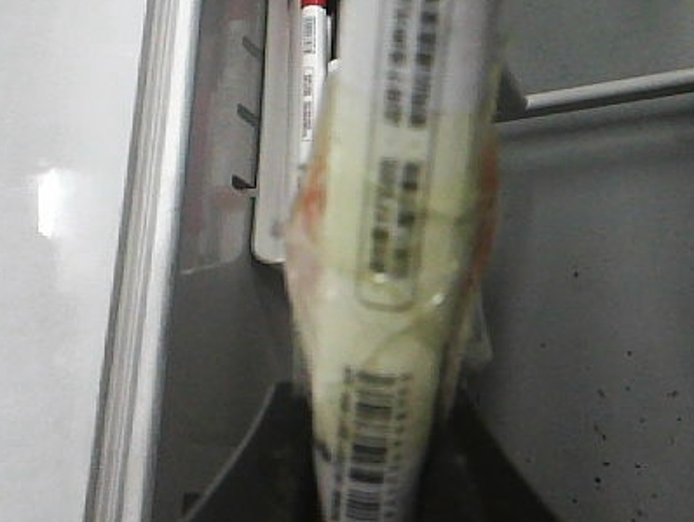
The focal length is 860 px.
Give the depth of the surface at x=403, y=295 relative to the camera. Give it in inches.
Looks like 3.8 in.

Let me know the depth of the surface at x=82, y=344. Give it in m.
Around 0.286 m.

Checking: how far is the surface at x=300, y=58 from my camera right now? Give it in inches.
Approximately 18.8 in.

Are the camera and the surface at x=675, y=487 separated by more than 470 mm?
yes

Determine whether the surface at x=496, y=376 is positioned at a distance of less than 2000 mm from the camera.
yes

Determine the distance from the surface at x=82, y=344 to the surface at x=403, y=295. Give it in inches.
approx 8.3 in

